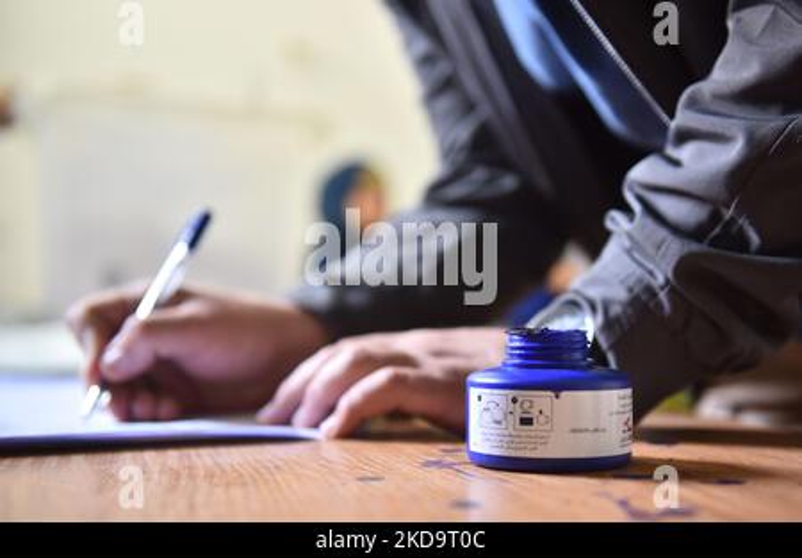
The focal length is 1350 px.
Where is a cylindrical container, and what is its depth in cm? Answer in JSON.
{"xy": [549, 407], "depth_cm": 48.0}
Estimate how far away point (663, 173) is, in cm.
55.1
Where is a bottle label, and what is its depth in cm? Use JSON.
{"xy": [551, 423], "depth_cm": 48.0}
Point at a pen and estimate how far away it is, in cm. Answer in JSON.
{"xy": [159, 289], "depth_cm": 67.3}
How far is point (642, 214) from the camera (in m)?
0.560
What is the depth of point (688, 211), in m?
0.541
